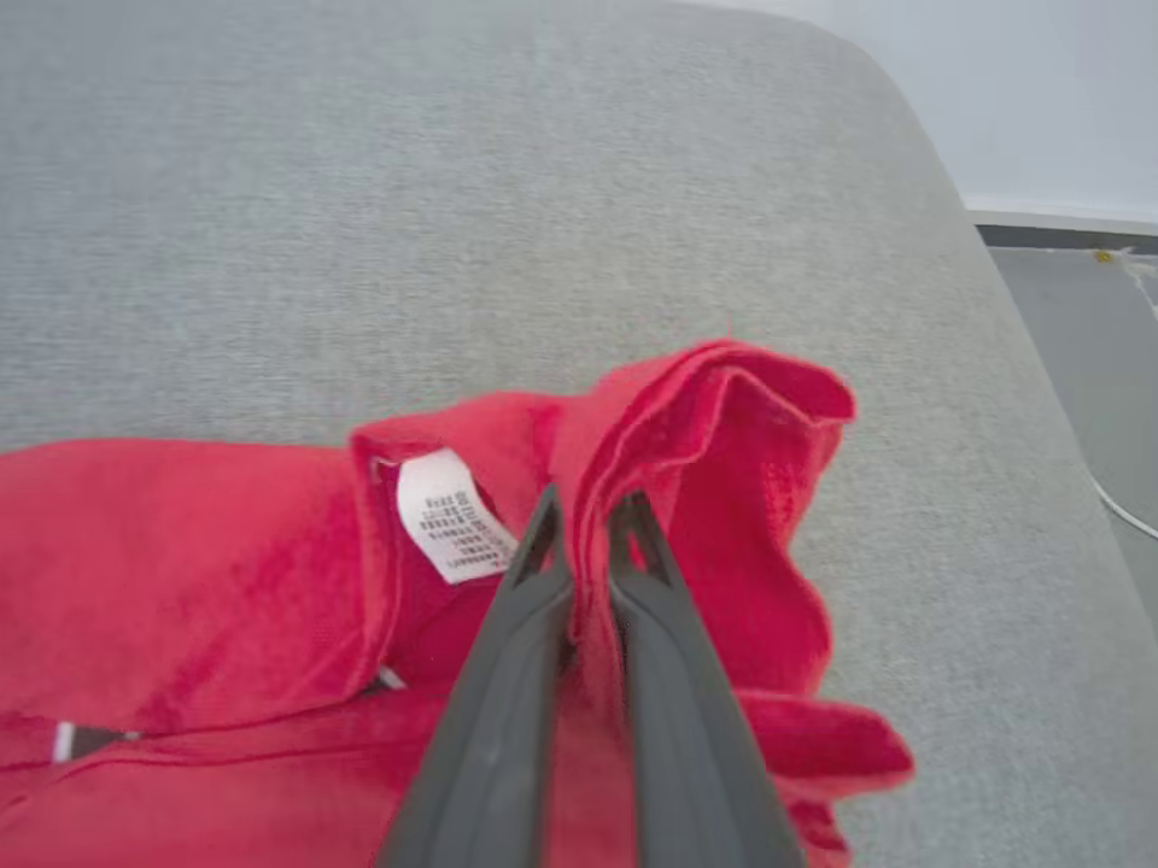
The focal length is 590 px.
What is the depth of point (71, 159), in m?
0.200
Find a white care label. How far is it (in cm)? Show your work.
Location: (449, 515)
Edges: (409, 459), (488, 575)
Apparent size = √((488 − 409)² + (575 − 459)²) = 140 px
Real size ≈ 3.1 cm
Depth = focal length × real size / apparent size = 590 × 3.1 / 140 = 13.1 cm
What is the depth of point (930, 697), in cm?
18.4
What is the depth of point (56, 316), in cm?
17.4
